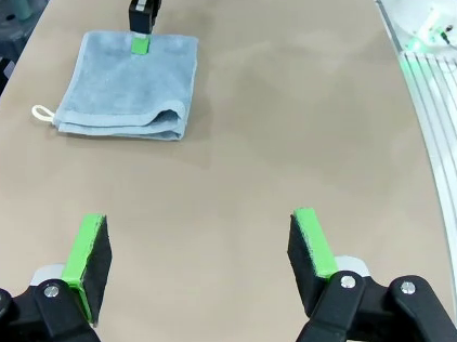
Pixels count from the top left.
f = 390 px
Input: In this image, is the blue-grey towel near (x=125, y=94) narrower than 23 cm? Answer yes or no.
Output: yes
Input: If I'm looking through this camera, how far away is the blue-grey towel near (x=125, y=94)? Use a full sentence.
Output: The distance between the lens and the blue-grey towel near (x=125, y=94) is 51.3 cm.
